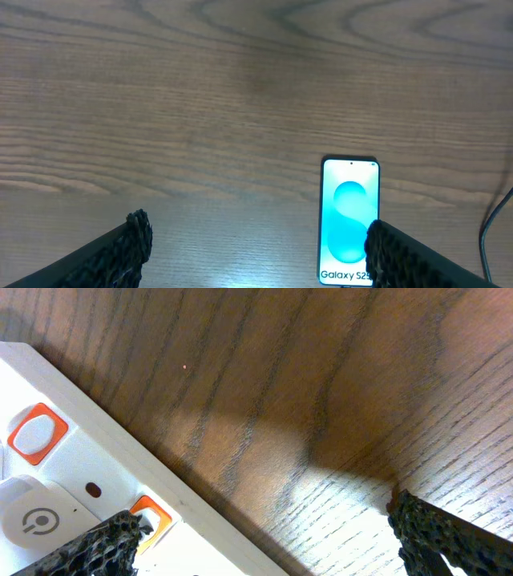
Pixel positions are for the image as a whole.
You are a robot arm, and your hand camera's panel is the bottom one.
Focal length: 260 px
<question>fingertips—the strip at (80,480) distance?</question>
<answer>7.0 cm</answer>
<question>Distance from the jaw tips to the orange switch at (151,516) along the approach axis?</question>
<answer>0.6 cm</answer>
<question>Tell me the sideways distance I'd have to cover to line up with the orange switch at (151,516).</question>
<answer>left 4.0 cm</answer>
